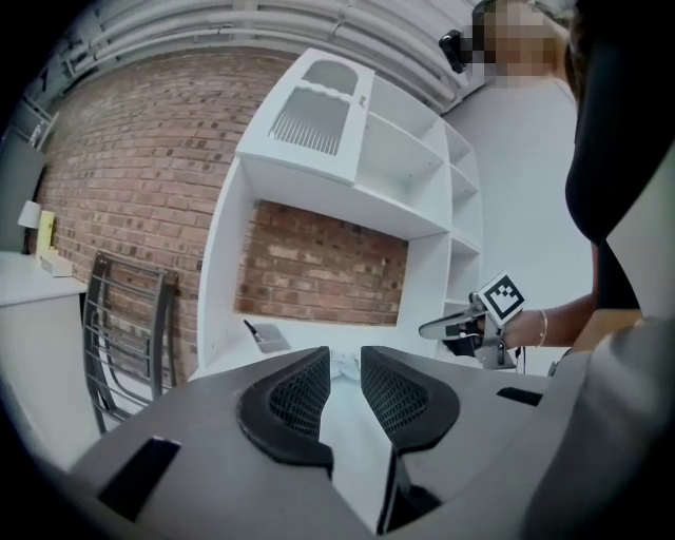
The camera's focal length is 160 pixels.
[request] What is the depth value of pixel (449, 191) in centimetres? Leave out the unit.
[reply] 53.4
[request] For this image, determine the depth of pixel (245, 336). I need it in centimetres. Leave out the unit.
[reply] 45.2
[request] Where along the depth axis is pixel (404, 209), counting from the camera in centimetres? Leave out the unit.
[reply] 44.8
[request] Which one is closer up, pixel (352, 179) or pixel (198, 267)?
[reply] pixel (352, 179)
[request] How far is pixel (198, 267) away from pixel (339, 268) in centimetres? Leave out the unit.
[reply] 58.1
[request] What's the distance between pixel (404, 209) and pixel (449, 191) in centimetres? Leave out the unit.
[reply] 29.1
